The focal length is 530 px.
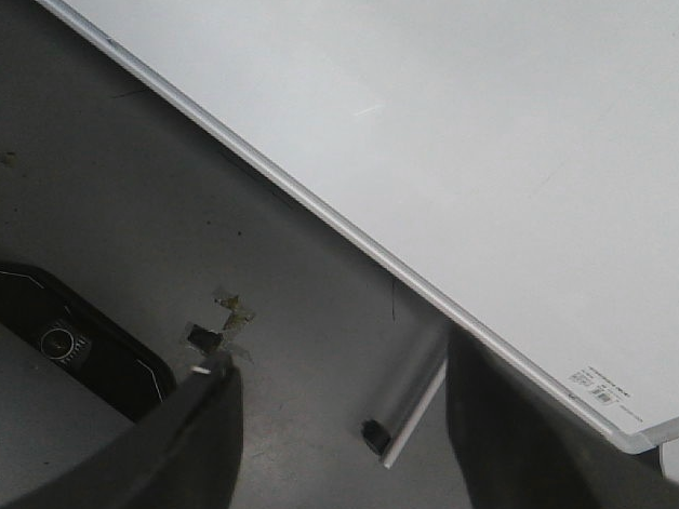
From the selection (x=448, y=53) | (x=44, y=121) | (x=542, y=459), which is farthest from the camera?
(x=44, y=121)

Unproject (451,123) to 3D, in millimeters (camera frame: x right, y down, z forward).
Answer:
(81, -95, 384)

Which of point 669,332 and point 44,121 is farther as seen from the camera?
point 44,121

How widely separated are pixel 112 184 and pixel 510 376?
1.117m

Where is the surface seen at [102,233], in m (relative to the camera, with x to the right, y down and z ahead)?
(-0.472, -0.041, 1.063)

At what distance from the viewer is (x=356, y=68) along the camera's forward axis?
38.6cm

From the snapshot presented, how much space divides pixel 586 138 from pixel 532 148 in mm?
34

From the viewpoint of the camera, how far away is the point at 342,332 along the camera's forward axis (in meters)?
1.145

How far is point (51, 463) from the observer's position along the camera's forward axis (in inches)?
25.22

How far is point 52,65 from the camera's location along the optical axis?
1.097 meters

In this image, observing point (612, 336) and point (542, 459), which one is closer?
point (542, 459)

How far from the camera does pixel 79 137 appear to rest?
42.71 inches

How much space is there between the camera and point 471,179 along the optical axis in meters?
0.405

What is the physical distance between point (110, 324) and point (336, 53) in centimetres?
80.0

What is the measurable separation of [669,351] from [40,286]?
3.041 ft

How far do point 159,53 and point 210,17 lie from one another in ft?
0.211

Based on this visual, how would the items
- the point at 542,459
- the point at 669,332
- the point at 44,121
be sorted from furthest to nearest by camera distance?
the point at 44,121, the point at 669,332, the point at 542,459

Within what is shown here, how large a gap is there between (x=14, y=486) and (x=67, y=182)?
0.662 metres

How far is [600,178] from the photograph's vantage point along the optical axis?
0.368 metres

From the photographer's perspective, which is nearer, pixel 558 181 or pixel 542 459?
pixel 542 459

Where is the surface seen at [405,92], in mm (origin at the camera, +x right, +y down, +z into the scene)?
(48, -117, 383)

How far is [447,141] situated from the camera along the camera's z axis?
1.291 feet

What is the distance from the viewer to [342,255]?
3.833 feet
